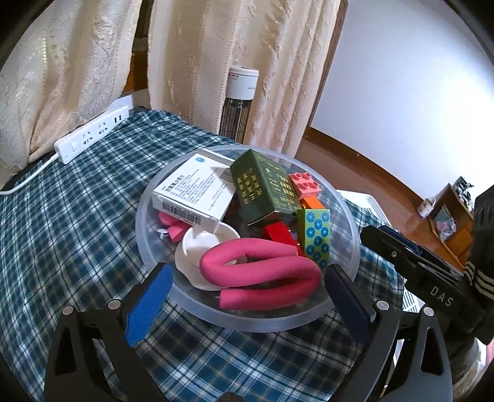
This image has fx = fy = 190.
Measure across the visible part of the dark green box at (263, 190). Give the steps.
Physical size ≈ 6.9 cm
Edge pixels: (250, 149), (274, 221)
Size in the image = √((274 - 250)² + (221 - 149)²) = 76 px
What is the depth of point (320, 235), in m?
0.168
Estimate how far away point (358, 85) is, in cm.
161.6
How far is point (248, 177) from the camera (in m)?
0.167
